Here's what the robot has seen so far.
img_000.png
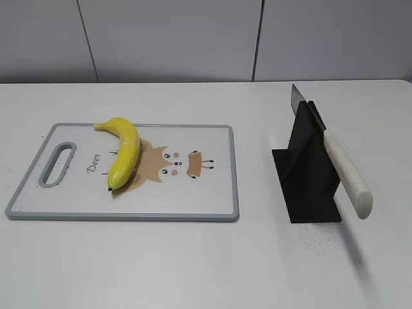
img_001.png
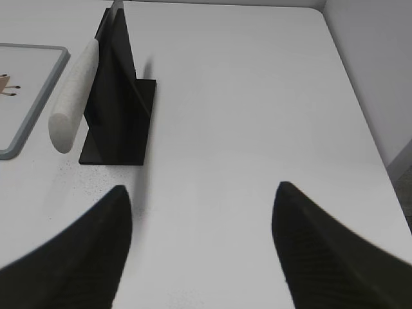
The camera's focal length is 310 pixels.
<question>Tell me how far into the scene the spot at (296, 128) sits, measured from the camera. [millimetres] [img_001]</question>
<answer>roughly 438 mm</answer>
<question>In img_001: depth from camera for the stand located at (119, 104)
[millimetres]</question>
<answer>roughly 382 mm</answer>
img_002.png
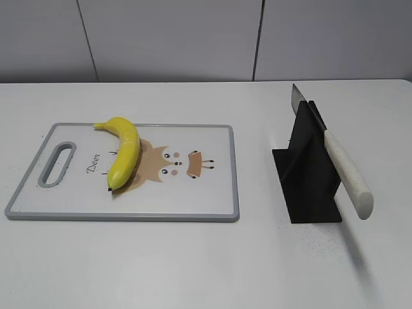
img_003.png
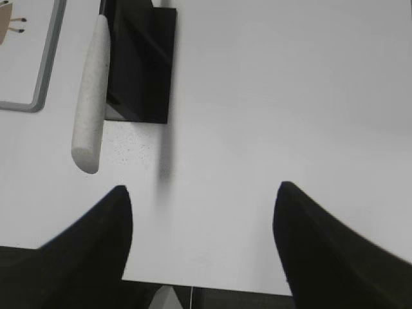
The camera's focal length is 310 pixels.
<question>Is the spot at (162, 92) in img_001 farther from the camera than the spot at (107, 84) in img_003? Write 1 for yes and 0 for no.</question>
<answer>1</answer>
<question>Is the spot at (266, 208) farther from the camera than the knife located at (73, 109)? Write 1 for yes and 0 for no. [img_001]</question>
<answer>1</answer>
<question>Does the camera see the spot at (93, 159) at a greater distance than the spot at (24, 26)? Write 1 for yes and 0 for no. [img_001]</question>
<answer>0</answer>
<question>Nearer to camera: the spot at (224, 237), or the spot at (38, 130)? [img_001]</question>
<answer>the spot at (224, 237)</answer>
